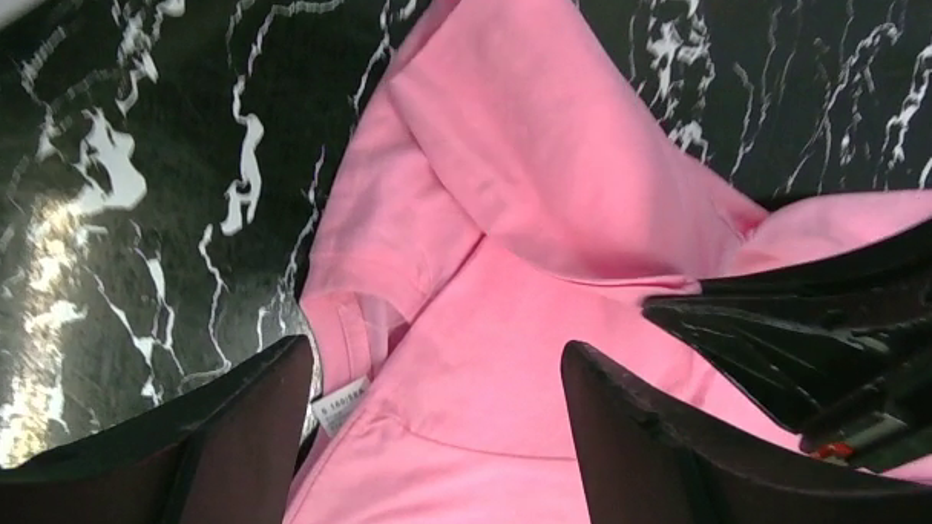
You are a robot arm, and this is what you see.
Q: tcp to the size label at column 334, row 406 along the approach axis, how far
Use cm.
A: about 5.9 centimeters
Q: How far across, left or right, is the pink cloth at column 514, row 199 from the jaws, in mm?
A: 35 millimeters to the right
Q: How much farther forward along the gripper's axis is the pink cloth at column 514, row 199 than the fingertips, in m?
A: about 0.135 meters
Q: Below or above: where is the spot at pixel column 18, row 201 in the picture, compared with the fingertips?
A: above
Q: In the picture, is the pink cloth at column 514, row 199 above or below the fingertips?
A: above
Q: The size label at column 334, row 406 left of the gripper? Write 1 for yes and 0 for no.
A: 1
